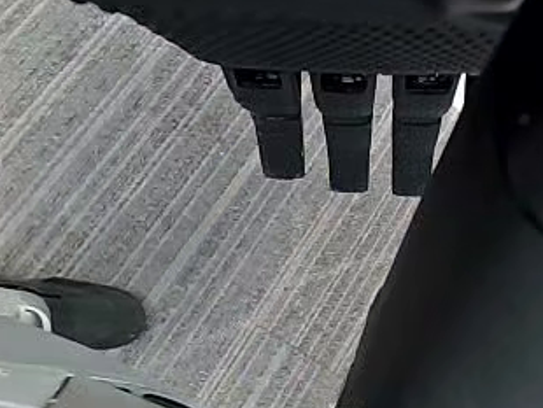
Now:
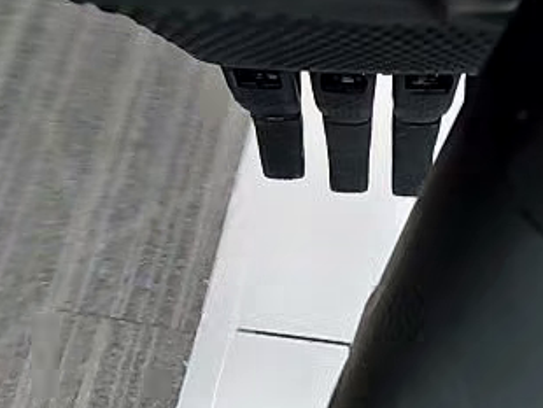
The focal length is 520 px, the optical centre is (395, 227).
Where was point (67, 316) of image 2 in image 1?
[261, 332]
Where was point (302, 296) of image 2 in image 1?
hidden
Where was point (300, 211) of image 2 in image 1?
hidden
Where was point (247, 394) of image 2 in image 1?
out of view
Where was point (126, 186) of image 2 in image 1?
[337, 238]
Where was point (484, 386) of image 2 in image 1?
on the gripper
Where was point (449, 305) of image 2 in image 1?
on the gripper
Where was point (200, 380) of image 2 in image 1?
out of view
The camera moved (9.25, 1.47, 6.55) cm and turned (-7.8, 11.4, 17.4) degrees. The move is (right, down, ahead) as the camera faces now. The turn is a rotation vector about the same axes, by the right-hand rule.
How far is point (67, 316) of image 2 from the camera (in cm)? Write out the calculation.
Same point in image 1: (261, 332)
Lens distortion: small
Corrected for the turn = (261, 332) rotated by (7.8, -11.4, -17.4) degrees = (179, 318)
Parallax in x = 179 − 67 = 112 px
Pixels from centre = 179 − 395 = -216 px
Depth = (focal length × move right − pixels from centre × move ahead) ÷ parallax = (520 × 9.25 − (-216) × 6.55) ÷ 112 = (4810 − (-1414.8)) ÷ 112 = 6224.8 ÷ 112 = 55.6 cm
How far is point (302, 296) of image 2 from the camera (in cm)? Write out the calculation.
Same point in image 1: hidden, so can't triangulate
Depth ≈ 50.0 cm
